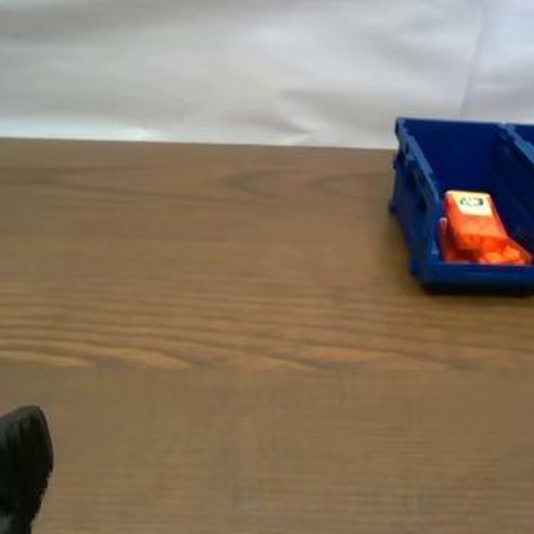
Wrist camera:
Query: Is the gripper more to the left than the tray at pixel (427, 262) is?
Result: yes
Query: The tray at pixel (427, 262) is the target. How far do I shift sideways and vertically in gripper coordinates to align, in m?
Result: right 0.081, then down 0.091
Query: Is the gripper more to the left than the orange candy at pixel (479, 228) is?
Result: yes
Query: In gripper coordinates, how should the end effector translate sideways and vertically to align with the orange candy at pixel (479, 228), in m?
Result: right 0.124, then down 0.078
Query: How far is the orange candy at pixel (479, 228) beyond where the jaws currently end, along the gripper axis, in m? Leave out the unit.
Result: 0.285
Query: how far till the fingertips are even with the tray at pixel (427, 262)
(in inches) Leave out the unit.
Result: 10.0
